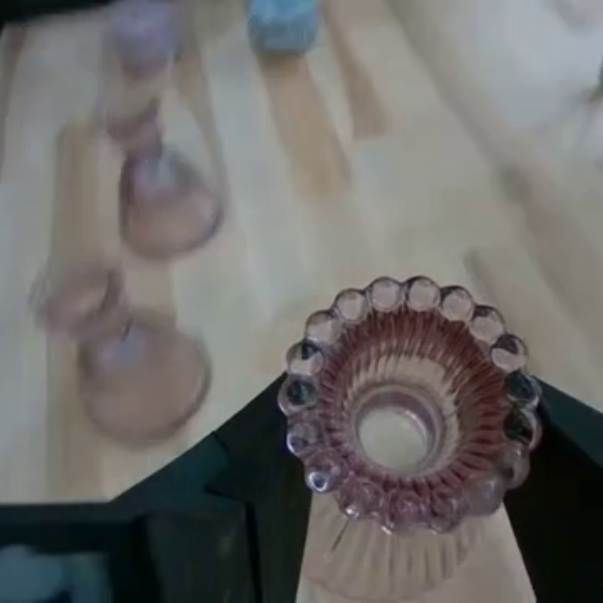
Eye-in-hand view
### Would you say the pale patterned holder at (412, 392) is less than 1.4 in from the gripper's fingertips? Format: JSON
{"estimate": true}

